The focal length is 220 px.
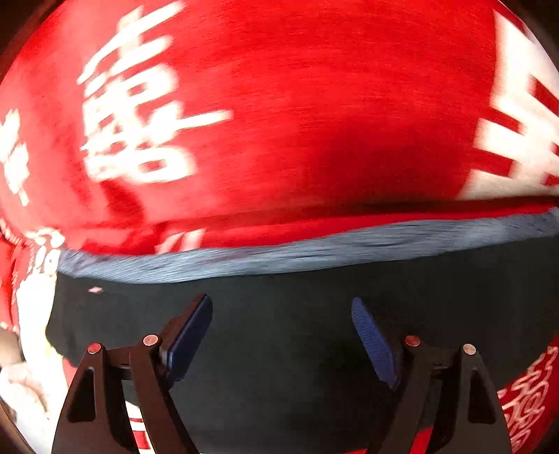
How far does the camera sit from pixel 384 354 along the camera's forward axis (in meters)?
0.067

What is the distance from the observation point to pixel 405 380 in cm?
5.0

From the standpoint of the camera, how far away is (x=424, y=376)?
4.9cm

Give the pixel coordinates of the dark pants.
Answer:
[296, 349]

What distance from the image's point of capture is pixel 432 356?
0.191 ft

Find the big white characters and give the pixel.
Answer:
(157, 125)

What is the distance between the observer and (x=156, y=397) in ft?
0.140
